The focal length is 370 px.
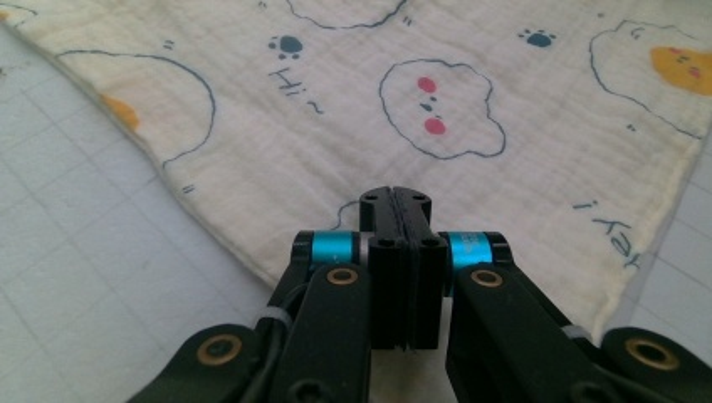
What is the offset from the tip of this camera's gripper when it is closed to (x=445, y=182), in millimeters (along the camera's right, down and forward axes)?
(22, -14, 16)

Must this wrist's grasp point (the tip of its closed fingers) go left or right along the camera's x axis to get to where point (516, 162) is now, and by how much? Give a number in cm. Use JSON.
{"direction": "right", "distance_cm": 5.1}

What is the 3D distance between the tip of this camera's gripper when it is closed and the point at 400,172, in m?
0.026

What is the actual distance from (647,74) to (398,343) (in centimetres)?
17.8

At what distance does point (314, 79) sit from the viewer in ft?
0.500

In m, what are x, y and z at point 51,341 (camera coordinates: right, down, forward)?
(-0.081, 0.037, 0.096)

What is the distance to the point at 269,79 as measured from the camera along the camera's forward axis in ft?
0.494

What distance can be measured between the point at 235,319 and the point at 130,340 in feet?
0.091

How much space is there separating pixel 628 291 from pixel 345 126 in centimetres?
11.0

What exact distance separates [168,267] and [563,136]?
0.494 ft

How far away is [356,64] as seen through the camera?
0.521 ft

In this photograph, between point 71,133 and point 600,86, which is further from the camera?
point 600,86

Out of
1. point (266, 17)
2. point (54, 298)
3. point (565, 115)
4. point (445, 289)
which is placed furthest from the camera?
point (266, 17)

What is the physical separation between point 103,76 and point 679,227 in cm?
22.4

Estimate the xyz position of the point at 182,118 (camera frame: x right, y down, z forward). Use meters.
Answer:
(-0.066, -0.031, 0.137)

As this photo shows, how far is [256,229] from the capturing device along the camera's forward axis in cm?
11.6

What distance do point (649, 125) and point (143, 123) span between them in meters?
0.203

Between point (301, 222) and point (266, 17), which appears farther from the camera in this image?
point (266, 17)

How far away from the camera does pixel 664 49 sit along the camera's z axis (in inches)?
7.05

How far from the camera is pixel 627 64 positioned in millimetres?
172

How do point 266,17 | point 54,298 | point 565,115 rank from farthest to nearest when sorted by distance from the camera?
point 266,17
point 565,115
point 54,298

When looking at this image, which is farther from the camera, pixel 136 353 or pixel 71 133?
pixel 71 133

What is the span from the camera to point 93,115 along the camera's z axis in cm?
13.6

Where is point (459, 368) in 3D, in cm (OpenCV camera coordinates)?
(2.1, 3.4, 7.3)

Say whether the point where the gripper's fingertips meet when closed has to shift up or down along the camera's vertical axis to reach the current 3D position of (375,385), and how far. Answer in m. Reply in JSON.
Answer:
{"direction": "down", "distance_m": 0.038}

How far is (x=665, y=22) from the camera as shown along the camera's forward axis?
19.1 centimetres

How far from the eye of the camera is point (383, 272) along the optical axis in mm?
77
